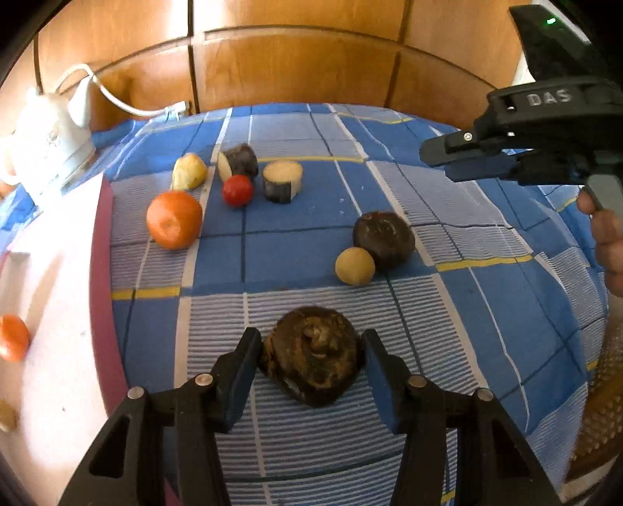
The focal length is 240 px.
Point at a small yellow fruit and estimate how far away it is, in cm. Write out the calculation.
Position in the image: (356, 266)
Endpoints: (335, 264), (375, 268)
Apparent size = sqrt((375 - 335)**2 + (268 - 264)**2) = 40 px
Physical size ~ 2.4 cm
Distance from the camera = focal length * physical size / apparent size = 240 * 2.4 / 40 = 14.4 cm
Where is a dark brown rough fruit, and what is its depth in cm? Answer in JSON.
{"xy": [311, 354], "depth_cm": 9.7}
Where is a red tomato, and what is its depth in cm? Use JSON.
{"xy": [238, 190], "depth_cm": 17.5}
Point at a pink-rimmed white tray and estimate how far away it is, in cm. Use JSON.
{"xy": [103, 272], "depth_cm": 12.0}
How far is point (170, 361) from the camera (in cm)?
10.9
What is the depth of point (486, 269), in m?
0.17
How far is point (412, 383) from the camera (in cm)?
7.1
